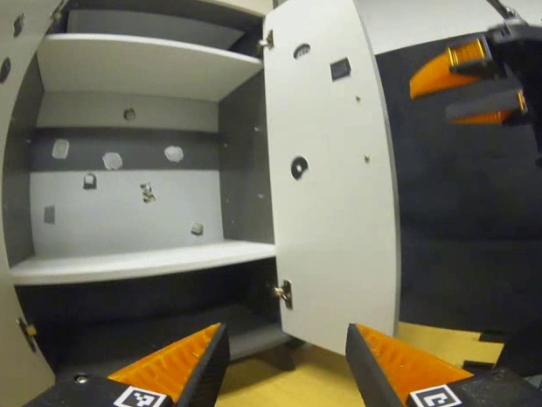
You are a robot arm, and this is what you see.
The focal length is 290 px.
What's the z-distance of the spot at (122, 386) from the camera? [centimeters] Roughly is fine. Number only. 7
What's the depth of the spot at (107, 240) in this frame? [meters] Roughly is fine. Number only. 0.56
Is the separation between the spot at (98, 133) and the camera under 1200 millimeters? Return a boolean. True
